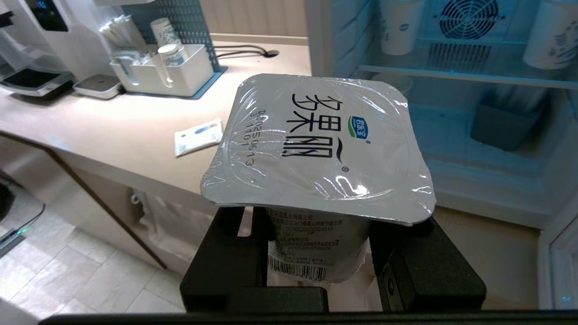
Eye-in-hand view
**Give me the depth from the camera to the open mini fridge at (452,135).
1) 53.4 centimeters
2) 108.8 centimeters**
1) 53.4 centimeters

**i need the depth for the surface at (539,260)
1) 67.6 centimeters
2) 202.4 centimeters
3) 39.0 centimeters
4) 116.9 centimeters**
3) 39.0 centimeters

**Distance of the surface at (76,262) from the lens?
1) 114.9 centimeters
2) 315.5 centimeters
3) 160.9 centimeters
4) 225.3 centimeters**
3) 160.9 centimeters

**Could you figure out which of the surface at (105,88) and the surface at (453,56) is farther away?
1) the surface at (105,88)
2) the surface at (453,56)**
1) the surface at (105,88)

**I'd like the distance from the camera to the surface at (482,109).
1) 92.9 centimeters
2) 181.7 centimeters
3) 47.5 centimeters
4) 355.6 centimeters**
3) 47.5 centimeters

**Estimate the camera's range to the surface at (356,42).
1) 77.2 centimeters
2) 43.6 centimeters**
2) 43.6 centimeters

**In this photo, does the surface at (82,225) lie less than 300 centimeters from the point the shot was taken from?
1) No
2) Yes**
2) Yes

